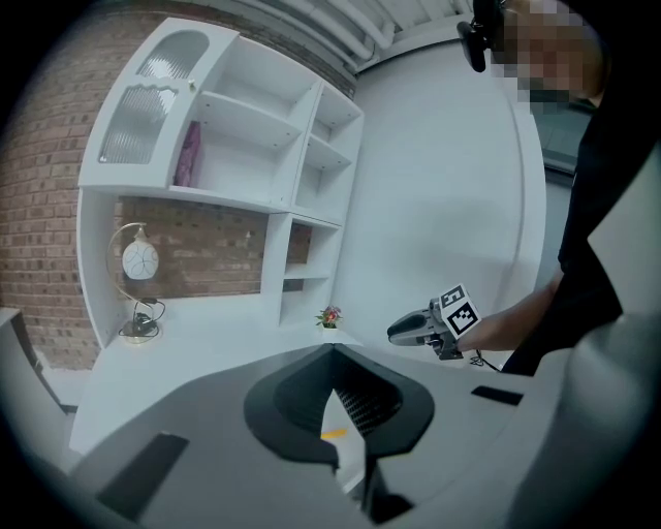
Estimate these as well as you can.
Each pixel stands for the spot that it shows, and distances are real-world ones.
**Question:** Measure the straight-line distance from the spot at x=444, y=147 to the spot at x=423, y=257. Round it. Write numbers in words.
**Answer:** fifty-five centimetres

**Question:** Could you check which is nearer to the camera, the spot at x=259, y=239 or the spot at x=342, y=266?
**Answer:** the spot at x=259, y=239

**Question:** I'm trying to tell which is farther from the camera, the spot at x=444, y=147 or the spot at x=250, y=291.
**Answer:** the spot at x=250, y=291

**Question:** The spot at x=375, y=314 — depth? Round it. Write numbers in words.
**Answer:** eighty-two centimetres

**Question:** What's the depth to the spot at x=423, y=257? Round it. Write numbers in words.
**Answer:** sixty-five centimetres

**Question:** How far off is the spot at x=397, y=241 from whoever took this picture? Round it. Write numbers in words.
**Answer:** seventy-four centimetres

